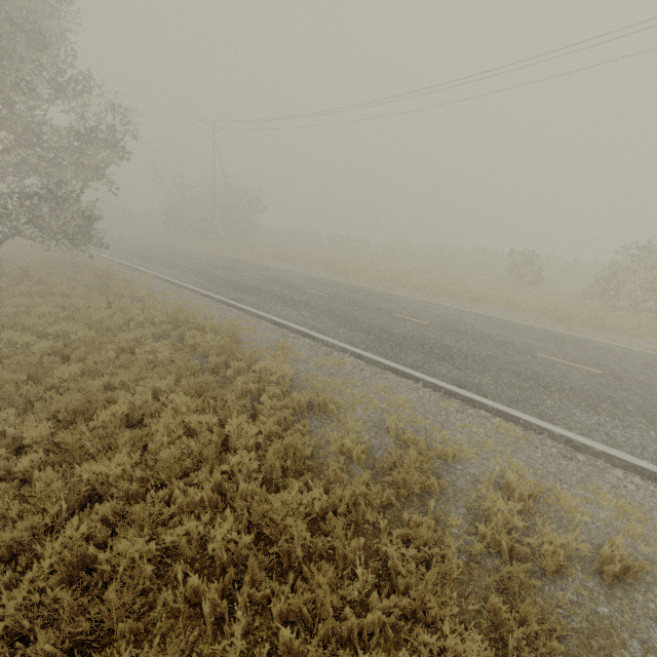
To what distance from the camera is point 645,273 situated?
15.2m

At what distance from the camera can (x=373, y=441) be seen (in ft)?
20.0

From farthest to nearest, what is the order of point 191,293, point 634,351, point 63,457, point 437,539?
1. point 191,293
2. point 634,351
3. point 63,457
4. point 437,539

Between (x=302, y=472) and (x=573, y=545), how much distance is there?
3672 mm

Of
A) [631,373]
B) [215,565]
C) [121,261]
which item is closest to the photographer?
[215,565]

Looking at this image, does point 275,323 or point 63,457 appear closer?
point 63,457

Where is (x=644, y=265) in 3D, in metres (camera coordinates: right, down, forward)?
(14.56, -2.91, 15.16)

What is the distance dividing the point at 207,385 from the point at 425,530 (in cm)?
527

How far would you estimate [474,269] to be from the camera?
24734mm

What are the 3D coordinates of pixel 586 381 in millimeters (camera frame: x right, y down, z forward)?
(6441, 1319, 8195)

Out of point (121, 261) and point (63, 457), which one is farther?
point (121, 261)

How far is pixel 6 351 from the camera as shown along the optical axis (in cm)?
850

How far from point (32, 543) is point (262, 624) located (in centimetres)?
302

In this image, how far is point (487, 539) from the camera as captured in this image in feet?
14.1

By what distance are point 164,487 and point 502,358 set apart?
869cm

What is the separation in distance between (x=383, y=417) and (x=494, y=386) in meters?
3.05

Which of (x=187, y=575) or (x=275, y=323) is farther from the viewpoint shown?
(x=275, y=323)

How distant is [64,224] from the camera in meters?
13.3

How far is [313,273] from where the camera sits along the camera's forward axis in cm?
2150

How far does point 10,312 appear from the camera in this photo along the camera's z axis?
434 inches
